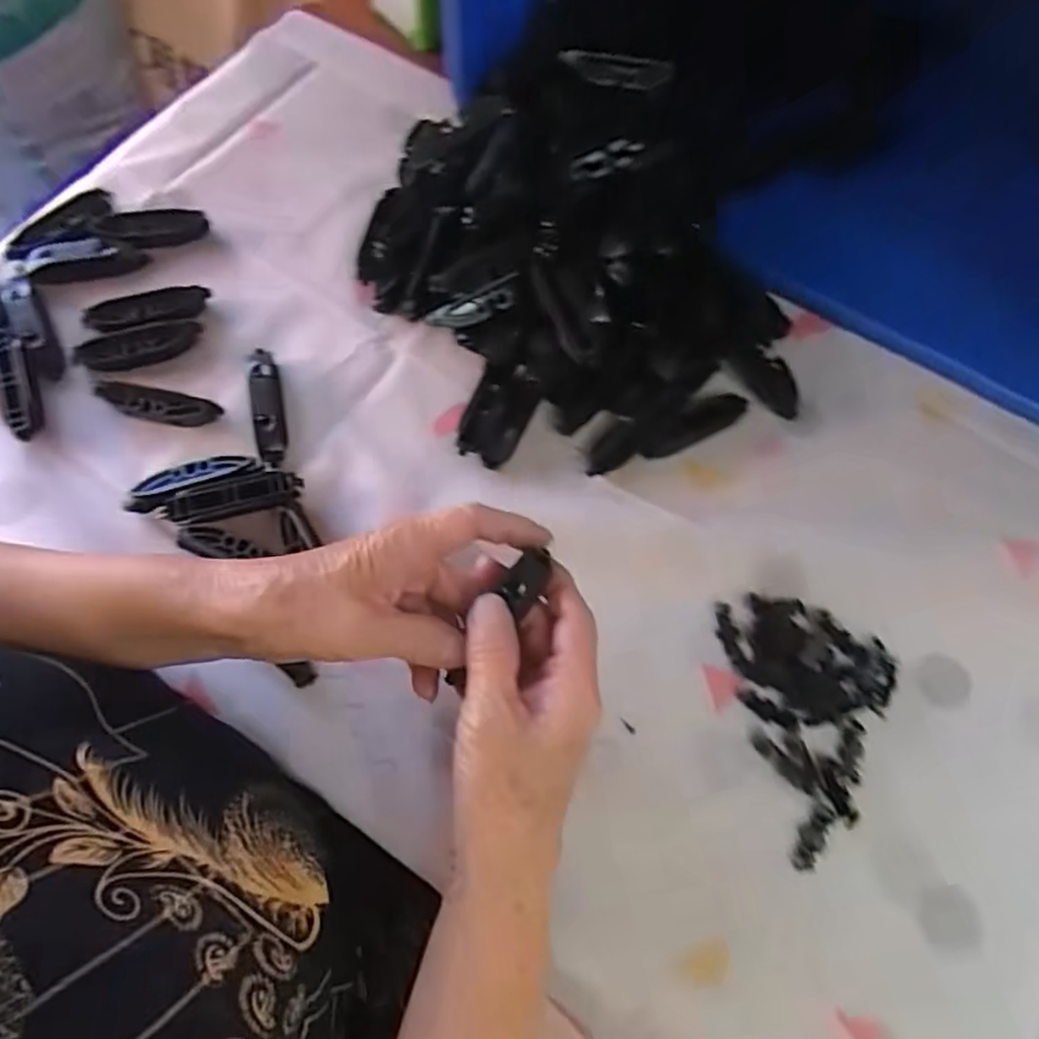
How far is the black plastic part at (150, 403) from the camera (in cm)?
43.2
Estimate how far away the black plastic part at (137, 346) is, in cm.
44.6
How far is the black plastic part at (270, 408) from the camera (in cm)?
43.5
